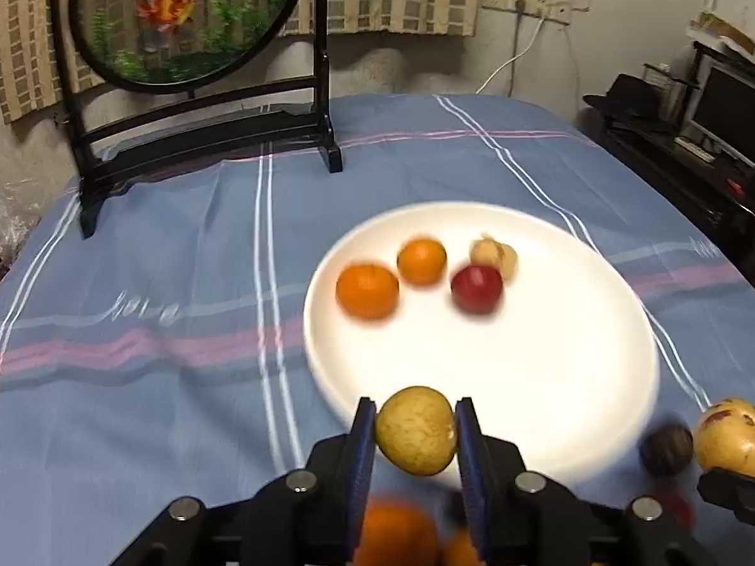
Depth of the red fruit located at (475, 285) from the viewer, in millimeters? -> 274 mm
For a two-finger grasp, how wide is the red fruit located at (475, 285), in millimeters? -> 37 mm
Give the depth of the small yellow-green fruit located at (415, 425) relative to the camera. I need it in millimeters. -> 107 mm
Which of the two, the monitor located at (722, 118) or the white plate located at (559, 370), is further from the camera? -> the monitor
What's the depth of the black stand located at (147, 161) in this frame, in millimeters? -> 398 mm
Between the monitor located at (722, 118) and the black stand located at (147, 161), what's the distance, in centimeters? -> 168.5 cm
